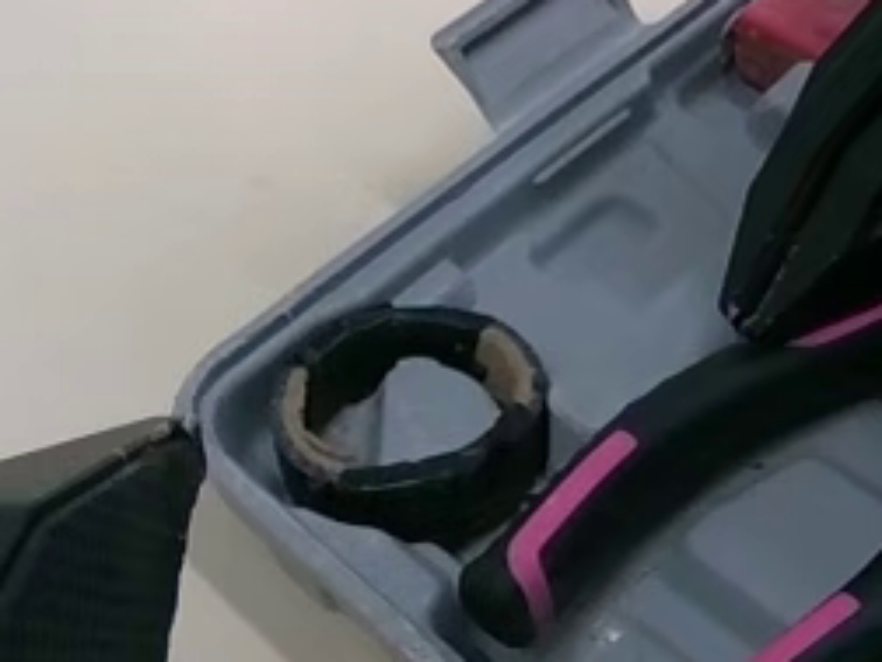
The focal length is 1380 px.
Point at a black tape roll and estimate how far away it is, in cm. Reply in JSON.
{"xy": [432, 499], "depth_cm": 20.3}
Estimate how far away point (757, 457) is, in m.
0.208
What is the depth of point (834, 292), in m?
0.201
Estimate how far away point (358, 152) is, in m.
0.281
